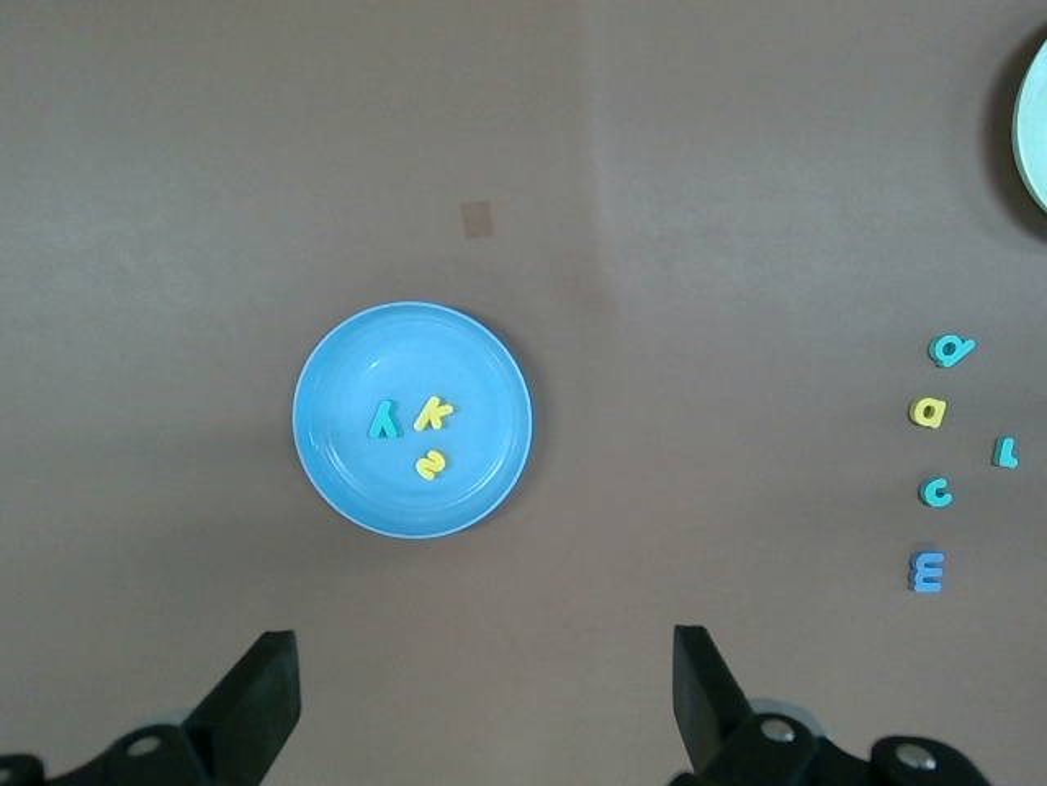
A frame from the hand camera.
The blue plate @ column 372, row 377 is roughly 20 centimetres across.
